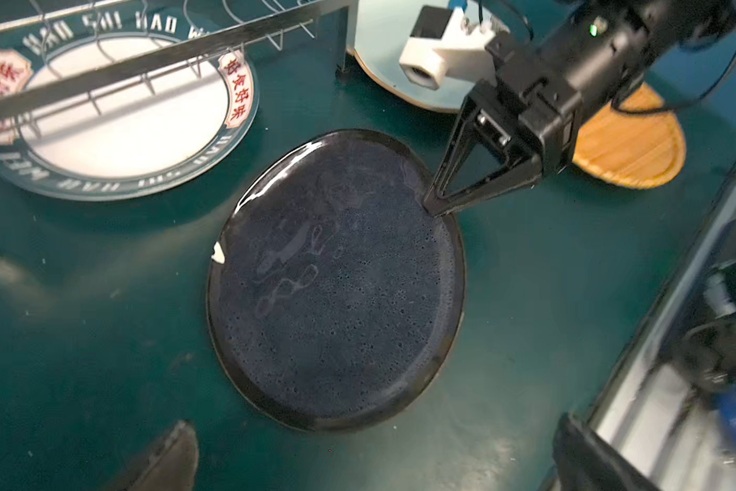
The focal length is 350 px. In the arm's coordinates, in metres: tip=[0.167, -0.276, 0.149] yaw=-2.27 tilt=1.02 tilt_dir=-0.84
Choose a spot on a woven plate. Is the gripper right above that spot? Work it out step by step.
Woven plate: at (632, 150)
Going straight down, the gripper lands at: (317, 450)
Gap right in the picture ≈ 0.305 m
Gap up in the picture ≈ 0.251 m
Picture right, in the arm's axes = (cos(yaw), sin(yaw)) = (cos(-2.27), sin(-2.27)) = (-0.644, -0.765)
Picture up, in the arm's axes = (-sin(yaw), cos(yaw)) = (0.765, -0.644)
Move = gap right × picture right + gap up × picture up = 0.305 × (-0.644, -0.765) + 0.251 × (0.765, -0.644) = (-0.004, -0.395) m
Goal = tip + move = (0.167, -0.276) + (-0.004, -0.395) = (0.163, -0.671) m
Distance to move = √((-0.004)² + (-0.395)²) = 0.395 m
Lined up (within 0.02 m)? 0.395 ≥ 0.02, so no
